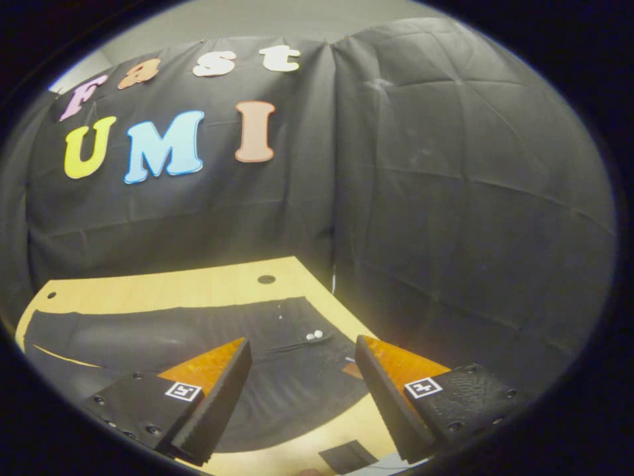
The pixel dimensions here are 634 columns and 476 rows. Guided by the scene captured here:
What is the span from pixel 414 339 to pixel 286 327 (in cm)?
47.4

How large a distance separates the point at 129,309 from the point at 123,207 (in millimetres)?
473

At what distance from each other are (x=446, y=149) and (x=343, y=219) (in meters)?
0.532

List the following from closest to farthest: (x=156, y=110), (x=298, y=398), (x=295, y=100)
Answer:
(x=298, y=398) < (x=156, y=110) < (x=295, y=100)

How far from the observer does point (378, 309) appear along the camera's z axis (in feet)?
2.404

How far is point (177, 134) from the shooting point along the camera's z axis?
1.906 ft

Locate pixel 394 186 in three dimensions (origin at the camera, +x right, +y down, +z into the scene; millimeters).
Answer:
(257, -191, 645)

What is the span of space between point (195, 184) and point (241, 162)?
20.2 centimetres

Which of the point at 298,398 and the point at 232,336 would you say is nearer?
the point at 298,398

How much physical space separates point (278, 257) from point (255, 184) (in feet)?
1.213

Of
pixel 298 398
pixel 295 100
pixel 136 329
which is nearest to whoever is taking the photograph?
pixel 298 398

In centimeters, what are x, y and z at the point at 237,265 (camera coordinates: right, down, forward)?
(-27.9, 10.9, 69.9)

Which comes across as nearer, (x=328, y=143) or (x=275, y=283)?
(x=275, y=283)

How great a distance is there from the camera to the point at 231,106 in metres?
0.648

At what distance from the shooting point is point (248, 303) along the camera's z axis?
0.447 m

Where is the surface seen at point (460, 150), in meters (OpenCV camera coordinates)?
(0.389, -0.266, 0.423)

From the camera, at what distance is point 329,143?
0.853 m

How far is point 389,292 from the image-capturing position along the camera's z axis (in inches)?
27.11

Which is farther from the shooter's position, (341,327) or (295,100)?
(295,100)

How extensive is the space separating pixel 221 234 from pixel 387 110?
2.704 feet

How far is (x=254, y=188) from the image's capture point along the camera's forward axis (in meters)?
0.801

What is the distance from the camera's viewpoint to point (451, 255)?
1.618ft

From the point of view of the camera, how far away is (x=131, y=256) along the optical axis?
58.7cm
